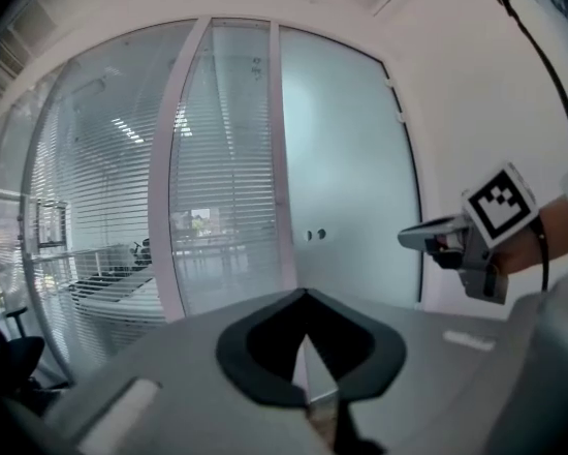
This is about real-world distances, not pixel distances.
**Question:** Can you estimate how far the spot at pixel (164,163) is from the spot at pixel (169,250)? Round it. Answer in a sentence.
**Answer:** The spot at pixel (169,250) and the spot at pixel (164,163) sit about 29 centimetres from each other.

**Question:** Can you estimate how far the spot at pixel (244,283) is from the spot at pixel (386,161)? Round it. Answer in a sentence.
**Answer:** The spot at pixel (386,161) and the spot at pixel (244,283) sit about 89 centimetres from each other.

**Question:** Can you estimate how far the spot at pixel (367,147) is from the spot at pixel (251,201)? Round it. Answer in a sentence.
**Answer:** The spot at pixel (251,201) and the spot at pixel (367,147) sit about 62 centimetres from each other.

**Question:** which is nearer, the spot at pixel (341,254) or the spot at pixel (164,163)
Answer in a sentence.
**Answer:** Between the spot at pixel (341,254) and the spot at pixel (164,163), the one that comes first in depth is the spot at pixel (164,163).

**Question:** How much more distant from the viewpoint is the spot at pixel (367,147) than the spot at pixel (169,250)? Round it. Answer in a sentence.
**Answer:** Depth-wise, the spot at pixel (367,147) exceeds the spot at pixel (169,250) by 20 centimetres.

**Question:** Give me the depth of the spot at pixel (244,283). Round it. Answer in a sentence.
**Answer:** The distance from the camera to the spot at pixel (244,283) is 53 centimetres.

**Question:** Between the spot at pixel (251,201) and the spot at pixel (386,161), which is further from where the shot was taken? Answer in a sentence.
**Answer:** Between the spot at pixel (386,161) and the spot at pixel (251,201), the object deeper in the scene is the spot at pixel (386,161).

